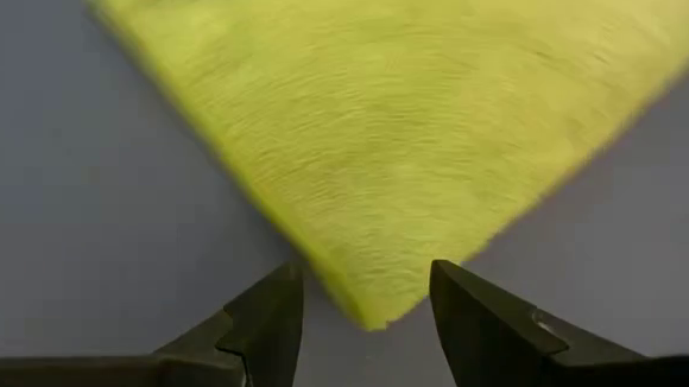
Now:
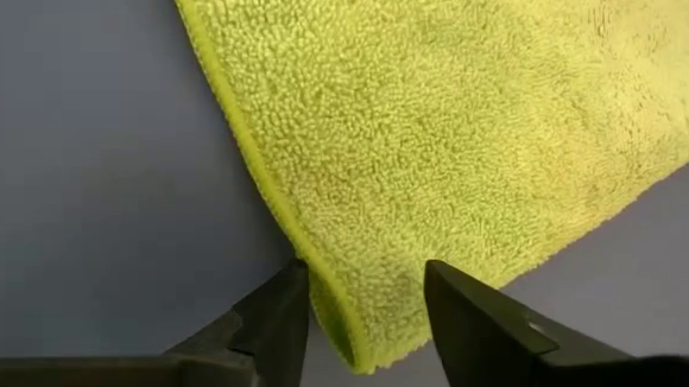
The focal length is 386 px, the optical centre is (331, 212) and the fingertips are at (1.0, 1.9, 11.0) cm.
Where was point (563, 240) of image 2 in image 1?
[550, 178]
